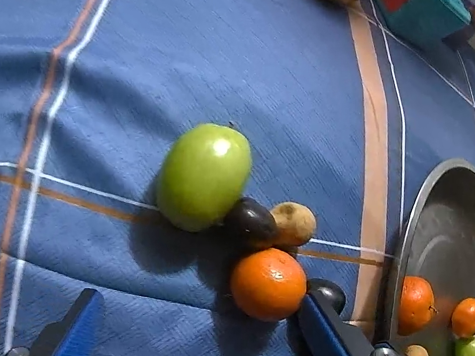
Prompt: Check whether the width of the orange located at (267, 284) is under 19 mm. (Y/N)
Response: N.

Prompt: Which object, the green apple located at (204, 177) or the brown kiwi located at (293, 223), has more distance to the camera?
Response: Of the green apple located at (204, 177) and the brown kiwi located at (293, 223), the one with the larger depth is the brown kiwi.

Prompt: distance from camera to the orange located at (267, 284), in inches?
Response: The orange located at (267, 284) sits 5.1 in from the camera.

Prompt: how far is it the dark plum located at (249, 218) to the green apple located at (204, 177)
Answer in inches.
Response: The green apple located at (204, 177) lies at a distance from the dark plum located at (249, 218) of about 1.1 in.

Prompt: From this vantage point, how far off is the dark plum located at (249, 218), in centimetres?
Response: From the viewpoint of this photo, the dark plum located at (249, 218) is 13.5 cm away.

